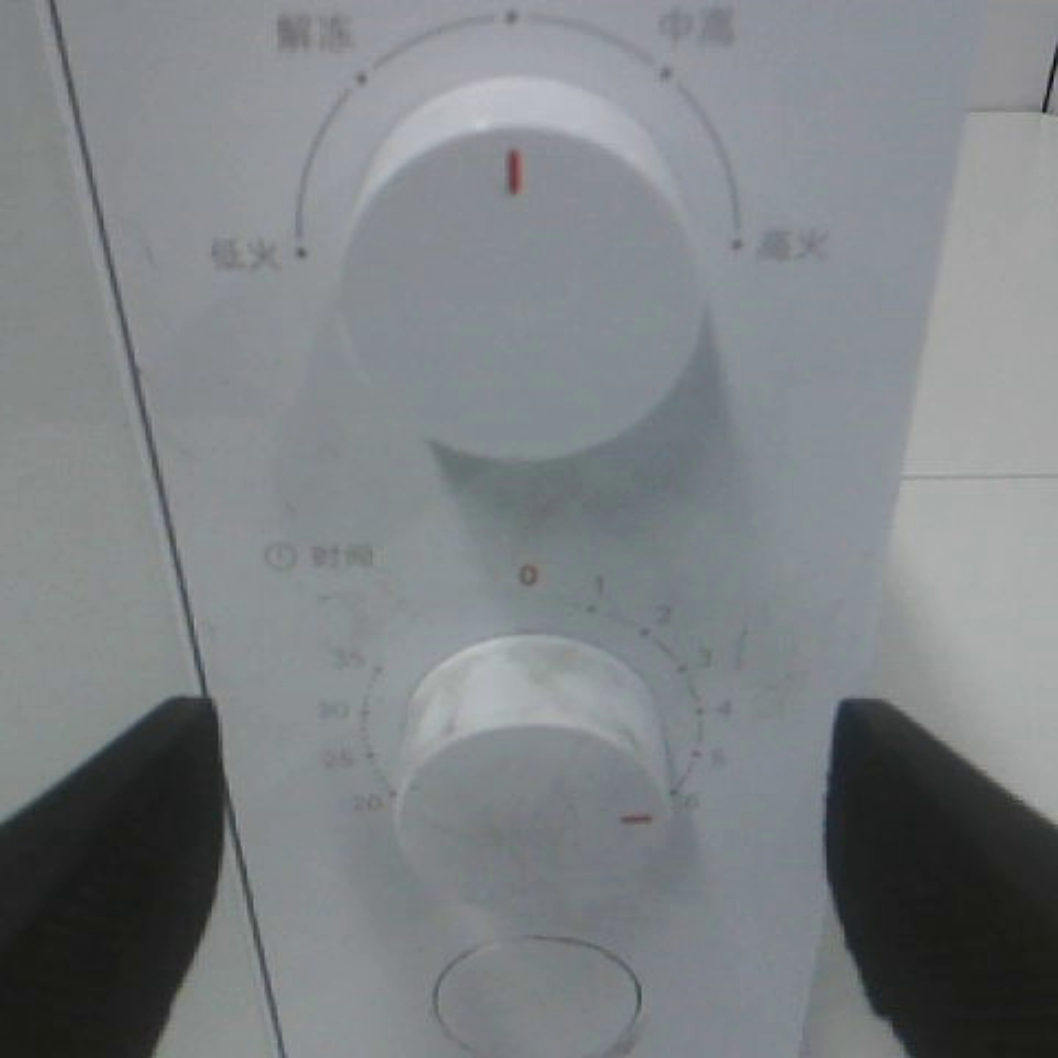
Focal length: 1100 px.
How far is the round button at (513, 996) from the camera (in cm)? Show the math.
Real size: about 3.7 cm
Edge pixels: (435, 996), (640, 996)
Size in the image = 640 - 435 = 205 px
Distance = focal length * real size / size in the image = 1100 * 3.7 / 205 = 19.9 cm
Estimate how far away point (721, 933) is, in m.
0.192
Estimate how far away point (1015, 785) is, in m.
0.304
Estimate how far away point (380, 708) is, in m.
0.166
